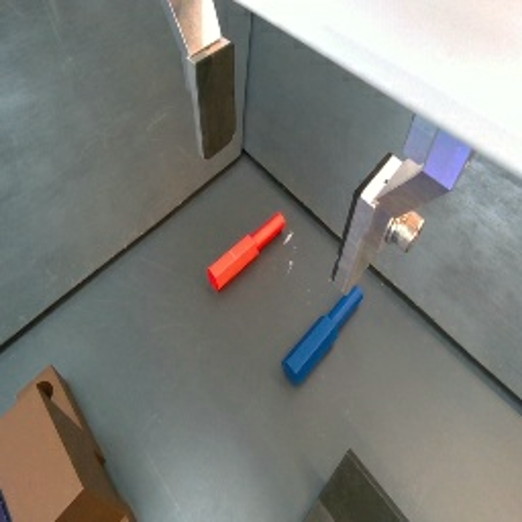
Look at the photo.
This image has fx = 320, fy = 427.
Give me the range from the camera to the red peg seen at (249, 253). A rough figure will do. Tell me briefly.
Estimated at 34 centimetres.
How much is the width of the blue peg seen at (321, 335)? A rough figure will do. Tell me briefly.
Roughly 2 centimetres.
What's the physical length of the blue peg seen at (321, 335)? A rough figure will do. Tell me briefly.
It's about 10 centimetres long.
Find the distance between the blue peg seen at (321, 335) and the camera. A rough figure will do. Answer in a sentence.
The camera is 29 centimetres from the blue peg seen at (321, 335).
